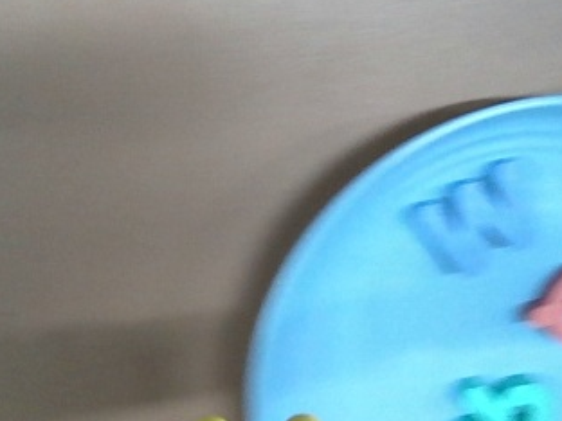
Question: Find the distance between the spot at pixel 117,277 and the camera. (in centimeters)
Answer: I'd estimate 24 centimeters.

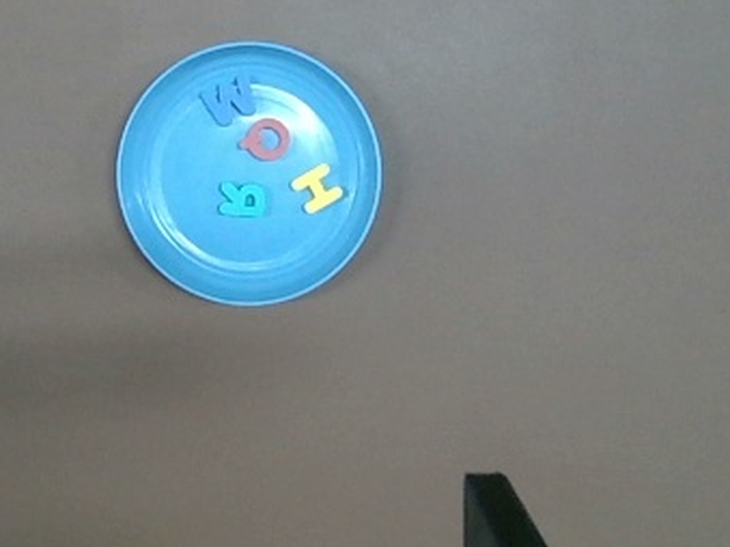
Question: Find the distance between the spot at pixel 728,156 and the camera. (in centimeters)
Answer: I'd estimate 67 centimeters.

